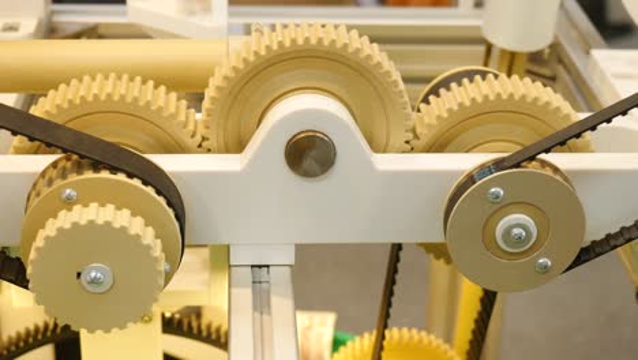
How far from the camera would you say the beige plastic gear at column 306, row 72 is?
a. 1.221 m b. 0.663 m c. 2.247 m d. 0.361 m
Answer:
a
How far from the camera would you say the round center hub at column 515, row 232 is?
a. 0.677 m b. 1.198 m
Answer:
b
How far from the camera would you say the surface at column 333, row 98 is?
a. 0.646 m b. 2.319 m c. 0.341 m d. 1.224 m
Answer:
d
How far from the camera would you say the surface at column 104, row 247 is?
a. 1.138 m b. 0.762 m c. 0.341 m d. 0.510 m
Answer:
a
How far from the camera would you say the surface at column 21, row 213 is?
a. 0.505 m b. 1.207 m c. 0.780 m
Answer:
b
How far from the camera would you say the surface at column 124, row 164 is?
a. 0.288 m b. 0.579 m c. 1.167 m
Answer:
c
